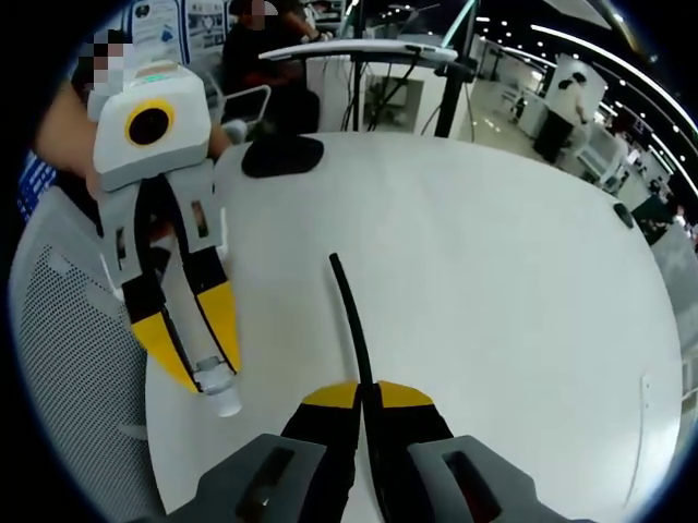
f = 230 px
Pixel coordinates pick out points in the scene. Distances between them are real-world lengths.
Between the point at <278, 327> and the point at <531, 146>, the distance is 148.6 inches.
Straight-line distance, the point at <255, 337> to the point at <239, 437>: 2.8 inches.
The picture puts the point at <531, 146> at a depth of 89.1 inches.
